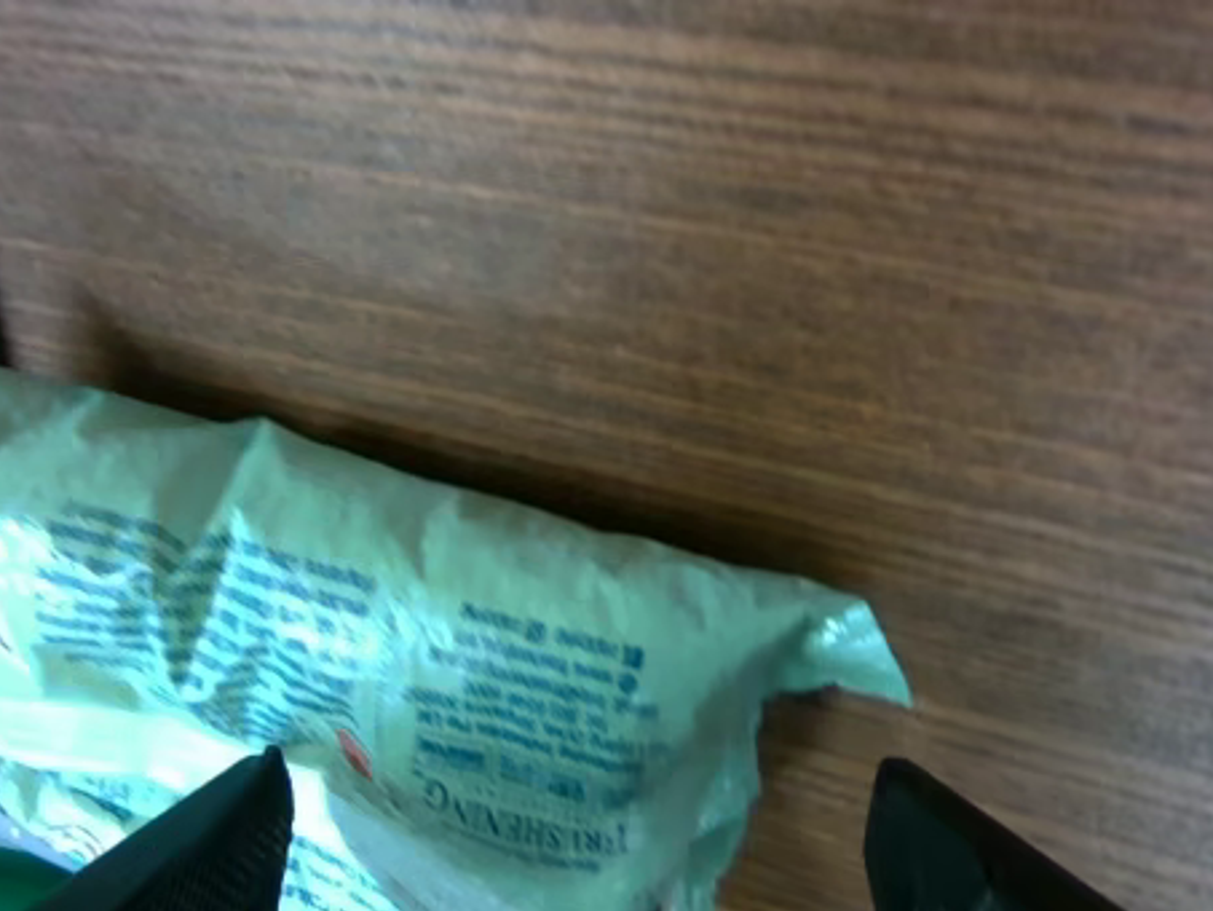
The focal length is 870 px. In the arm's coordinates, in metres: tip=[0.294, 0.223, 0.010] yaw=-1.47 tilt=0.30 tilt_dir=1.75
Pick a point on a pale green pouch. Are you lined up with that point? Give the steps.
Pale green pouch: at (207, 593)
Spot straight below the gripper: (576, 799)
Offset right in the image: about -0.039 m
Offset up in the image: about 0.023 m
Image right, in the arm's axes = (cos(yaw), sin(yaw)) = (cos(-1.47), sin(-1.47)) = (0.101, -0.995)
Image up, in the arm's axes = (-sin(yaw), cos(yaw)) = (0.995, 0.101)
Move = offset right * image right + offset up * image up = -0.039 * (0.101, -0.995) + 0.023 * (0.995, 0.101) = (0.019, 0.041) m
New position = tip + move = (0.294, 0.223) + (0.019, 0.041) = (0.313, 0.264) m
Distance to move = sqrt(0.019^2 + 0.041^2) = 0.045 m
Lined up (within 0.02 m)? 0.045 >= 0.02, so no
